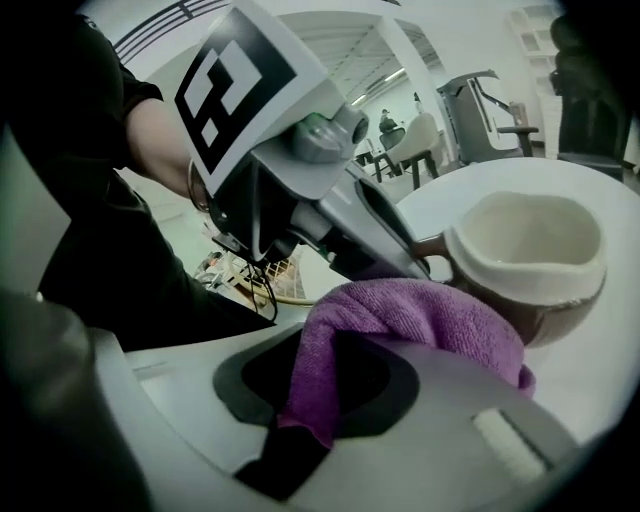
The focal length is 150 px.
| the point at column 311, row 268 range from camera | 23.1 inches |
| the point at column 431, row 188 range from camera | 9.5 inches |
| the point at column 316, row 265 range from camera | 23.1 inches |
